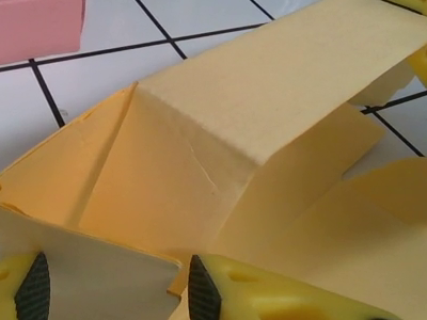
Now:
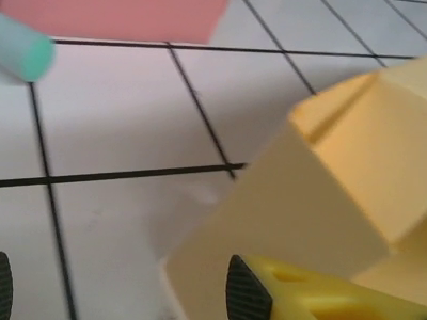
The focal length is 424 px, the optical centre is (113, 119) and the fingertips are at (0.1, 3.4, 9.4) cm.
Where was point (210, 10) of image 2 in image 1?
[70, 14]
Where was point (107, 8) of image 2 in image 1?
out of view
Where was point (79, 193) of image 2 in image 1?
out of view
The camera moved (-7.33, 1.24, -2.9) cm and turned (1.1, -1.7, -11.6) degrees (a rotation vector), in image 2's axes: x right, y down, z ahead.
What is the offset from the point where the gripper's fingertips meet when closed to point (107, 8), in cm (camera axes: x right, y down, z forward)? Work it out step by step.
In image 1: out of view, so can't triangulate
Estimated depth ≈ 26.0 cm
Right of the camera = (x - centre x) * depth / focal length = (107 - 113) * 26.0 / 424 = -0.4 cm
Down from the camera = (y - centre y) * depth / focal length = (8 - 119) * 26.0 / 424 = -6.8 cm
From the fingertips = (right, down, depth) - fingertips = (-0.4, -6.8, 26.0) - (0.1, 3.4, 9.4) = (-0.5, -10.2, 16.6) cm
Between the fingers? no
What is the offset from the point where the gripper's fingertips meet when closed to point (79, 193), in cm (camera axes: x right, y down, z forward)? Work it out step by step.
In image 1: out of view, so can't triangulate
Estimated depth ≈ 19.6 cm
Right of the camera = (x - centre x) * depth / focal length = (79 - 113) * 19.6 / 424 = -1.6 cm
Down from the camera = (y - centre y) * depth / focal length = (193 - 119) * 19.6 / 424 = 3.4 cm
From the fingertips = (right, down, depth) - fingertips = (-1.6, 3.4, 19.6) - (0.1, 3.4, 9.4) = (-1.7, 0.0, 10.2) cm
Between the fingers? no
